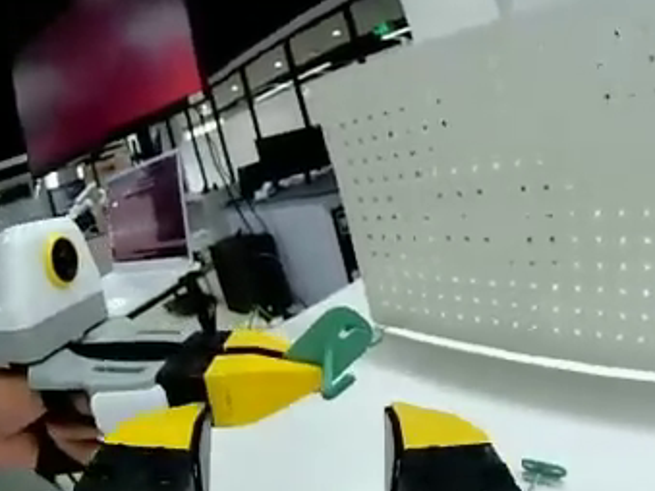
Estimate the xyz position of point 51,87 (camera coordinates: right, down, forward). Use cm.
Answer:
(-63.0, -35.5, 72.7)

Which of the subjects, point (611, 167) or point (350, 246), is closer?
point (611, 167)

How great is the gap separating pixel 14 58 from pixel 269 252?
2.101 m

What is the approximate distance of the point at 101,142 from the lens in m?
0.730

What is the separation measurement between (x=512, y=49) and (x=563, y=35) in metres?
0.054

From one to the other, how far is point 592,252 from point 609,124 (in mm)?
122

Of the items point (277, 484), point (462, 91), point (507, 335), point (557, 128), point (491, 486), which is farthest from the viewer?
point (507, 335)

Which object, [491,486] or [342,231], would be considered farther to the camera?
[342,231]

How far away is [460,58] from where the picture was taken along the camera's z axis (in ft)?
1.197

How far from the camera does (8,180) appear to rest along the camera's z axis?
477.4 centimetres

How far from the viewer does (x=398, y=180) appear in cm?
48.7

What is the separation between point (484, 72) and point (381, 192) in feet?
0.685

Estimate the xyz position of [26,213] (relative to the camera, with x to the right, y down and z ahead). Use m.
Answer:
(-4.512, -0.411, 4.916)

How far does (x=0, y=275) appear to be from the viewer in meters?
0.141

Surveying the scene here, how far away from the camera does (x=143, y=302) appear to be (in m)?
0.682

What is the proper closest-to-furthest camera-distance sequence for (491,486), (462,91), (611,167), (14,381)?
(491,486) → (14,381) → (611,167) → (462,91)

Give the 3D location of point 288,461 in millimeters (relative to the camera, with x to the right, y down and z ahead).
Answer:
(-36, 223, 378)

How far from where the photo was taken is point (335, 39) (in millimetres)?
3968

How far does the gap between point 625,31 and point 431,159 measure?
0.255 metres

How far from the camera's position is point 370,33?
3.615 m

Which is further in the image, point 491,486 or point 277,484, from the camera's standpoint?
point 277,484

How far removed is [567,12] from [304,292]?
2.546m

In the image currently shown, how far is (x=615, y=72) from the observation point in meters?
0.259
